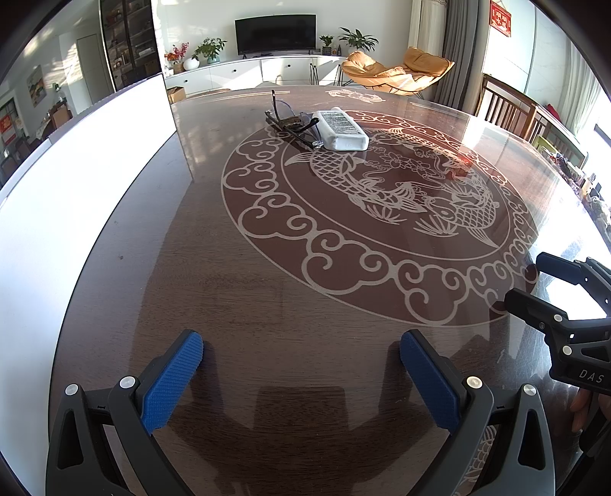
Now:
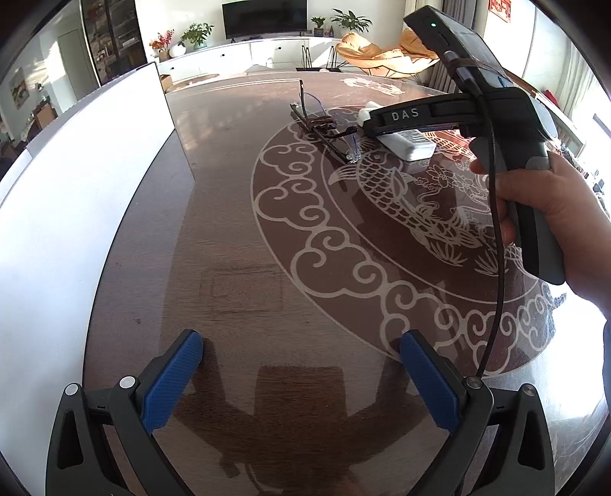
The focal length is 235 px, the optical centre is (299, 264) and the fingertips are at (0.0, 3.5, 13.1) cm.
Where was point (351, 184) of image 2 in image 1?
[304, 165]
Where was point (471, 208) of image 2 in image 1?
[420, 183]
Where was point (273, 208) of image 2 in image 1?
[236, 182]
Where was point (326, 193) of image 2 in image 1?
[281, 171]
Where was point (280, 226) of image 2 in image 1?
[238, 193]
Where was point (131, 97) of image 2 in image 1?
[139, 105]
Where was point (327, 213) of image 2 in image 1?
[276, 183]
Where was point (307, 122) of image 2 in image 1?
[279, 124]
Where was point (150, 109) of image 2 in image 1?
[152, 117]
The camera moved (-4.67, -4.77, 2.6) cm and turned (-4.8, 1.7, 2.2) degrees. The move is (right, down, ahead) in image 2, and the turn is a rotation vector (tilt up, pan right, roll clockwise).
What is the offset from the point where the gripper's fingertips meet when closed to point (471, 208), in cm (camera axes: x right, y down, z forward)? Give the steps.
Match in image 1: (420, 183)
Lens distortion: too large to triangulate
Estimated depth ≈ 16.6 cm
Right of the camera ≈ 15.4 cm
Down from the camera ≈ -5.0 cm
Offset = (right, down, depth) - fingertips = (15.4, -5.0, 16.6) - (0.0, 3.5, 13.1) = (15.4, -8.5, 3.5) cm
Between the fingers? no
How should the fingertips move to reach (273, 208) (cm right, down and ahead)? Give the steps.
Match in image 1: (236, 182)
Lens distortion: too large to triangulate
Estimated depth ≈ 16.0 cm
Right of the camera = (x - centre x) * depth / focal length = (273 - 299) * 16.0 / 235 = -1.8 cm
Down from the camera = (y - centre y) * depth / focal length = (208 - 264) * 16.0 / 235 = -3.8 cm
Offset = (right, down, depth) - fingertips = (-1.8, -3.8, 16.0) - (0.0, 3.5, 13.1) = (-1.8, -7.3, 2.9) cm
Between the fingers? no
